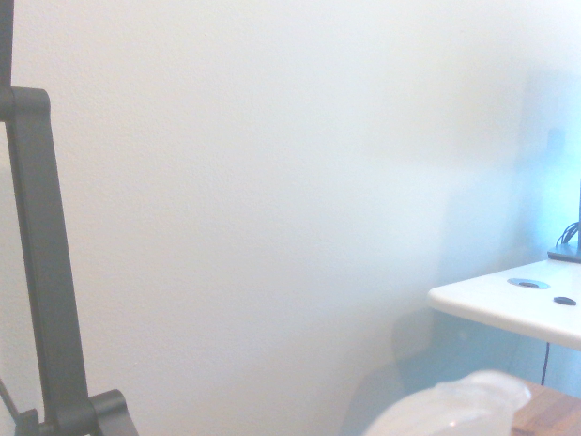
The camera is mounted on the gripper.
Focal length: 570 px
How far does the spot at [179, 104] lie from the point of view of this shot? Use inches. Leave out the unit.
24.9
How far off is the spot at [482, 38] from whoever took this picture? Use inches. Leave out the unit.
41.7
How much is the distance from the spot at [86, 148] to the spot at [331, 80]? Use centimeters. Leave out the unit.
37.0
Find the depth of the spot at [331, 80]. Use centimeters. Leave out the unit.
79.8
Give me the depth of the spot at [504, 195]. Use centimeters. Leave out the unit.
120.5
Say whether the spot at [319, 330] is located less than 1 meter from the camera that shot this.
yep
